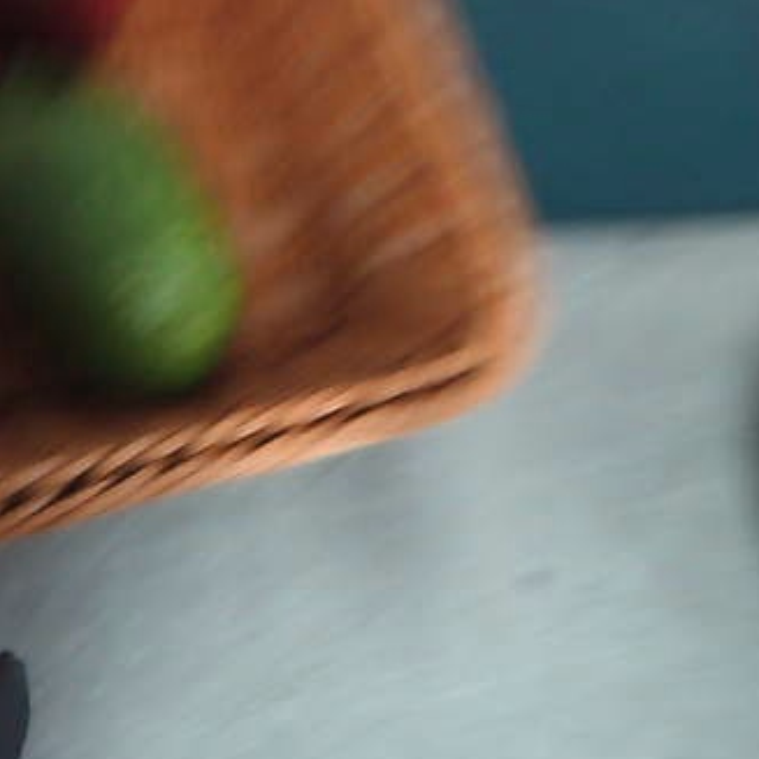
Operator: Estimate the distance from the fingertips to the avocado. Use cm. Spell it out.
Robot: fourteen centimetres
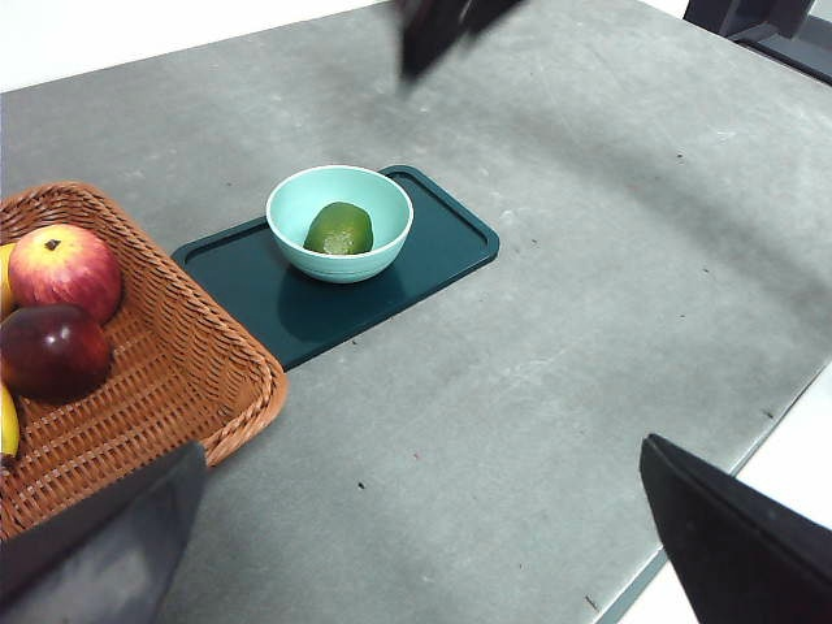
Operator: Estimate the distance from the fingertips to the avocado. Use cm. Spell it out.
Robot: forty centimetres
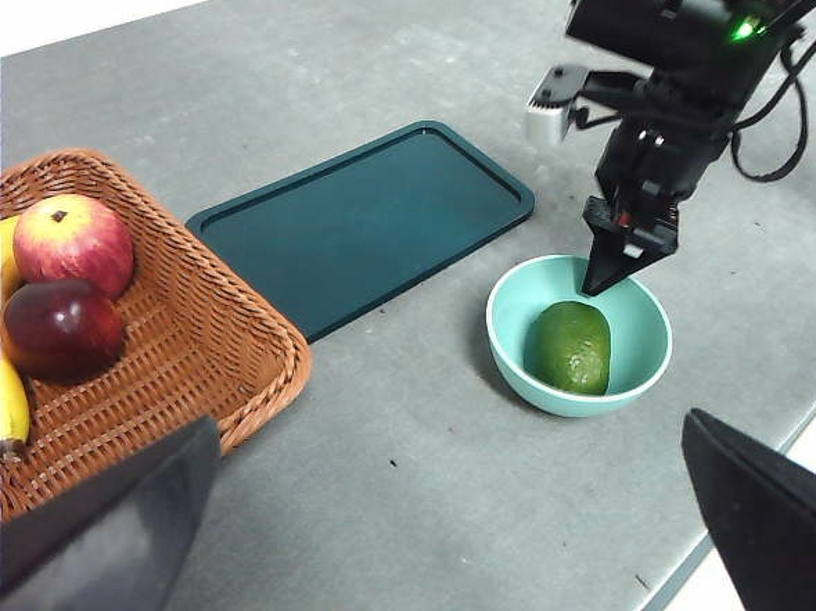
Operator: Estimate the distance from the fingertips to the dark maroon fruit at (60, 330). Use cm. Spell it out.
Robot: thirty-four centimetres
